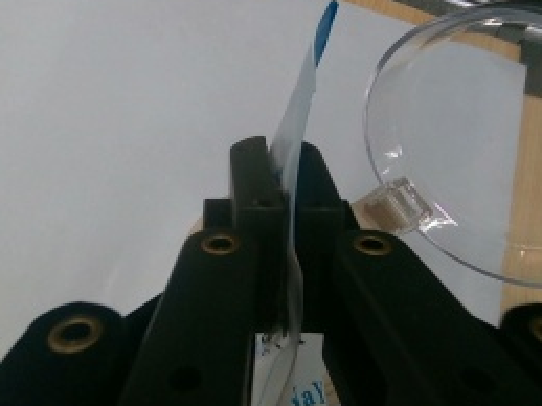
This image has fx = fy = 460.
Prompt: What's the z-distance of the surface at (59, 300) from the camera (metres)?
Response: I'd estimate 0.229 m.

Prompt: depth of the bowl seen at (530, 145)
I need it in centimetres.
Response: Depth: 31.5 cm.

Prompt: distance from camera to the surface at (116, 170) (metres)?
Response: The surface at (116, 170) sits about 0.250 m away.

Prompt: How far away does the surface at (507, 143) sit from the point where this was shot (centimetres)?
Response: Roughly 30.7 cm.

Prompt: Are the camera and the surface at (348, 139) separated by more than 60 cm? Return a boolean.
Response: false

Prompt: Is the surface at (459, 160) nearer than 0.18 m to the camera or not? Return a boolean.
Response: false

